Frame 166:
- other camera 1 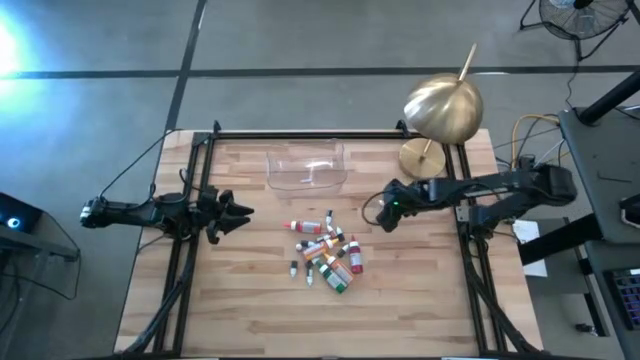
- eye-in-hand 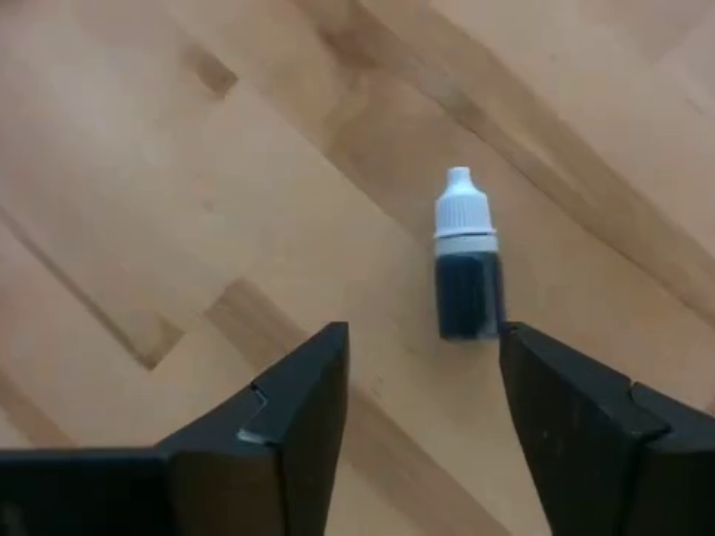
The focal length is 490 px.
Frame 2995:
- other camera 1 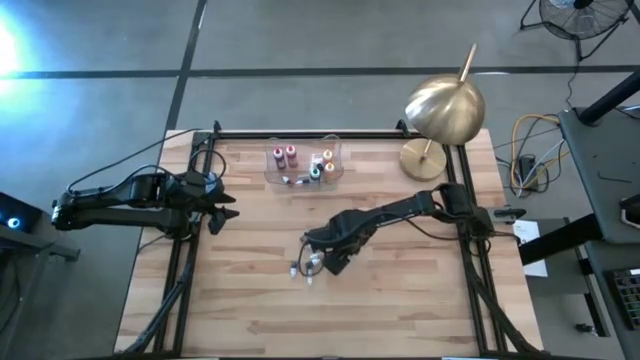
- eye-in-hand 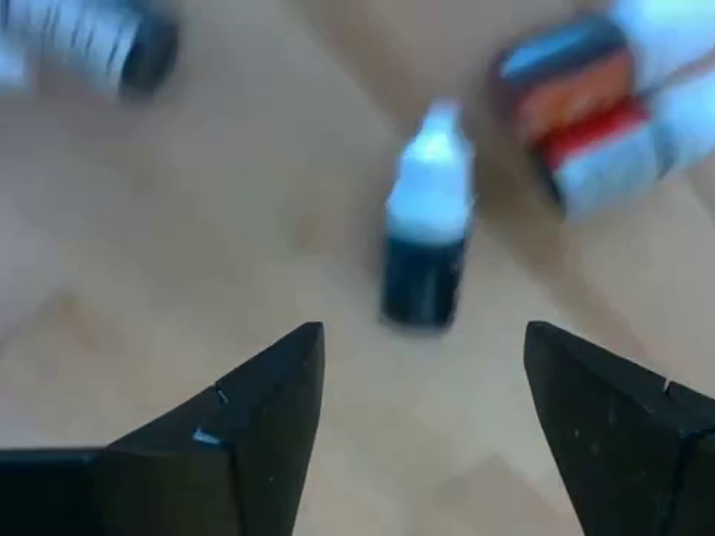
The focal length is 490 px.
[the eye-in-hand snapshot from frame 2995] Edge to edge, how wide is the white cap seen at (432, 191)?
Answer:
1.6 cm
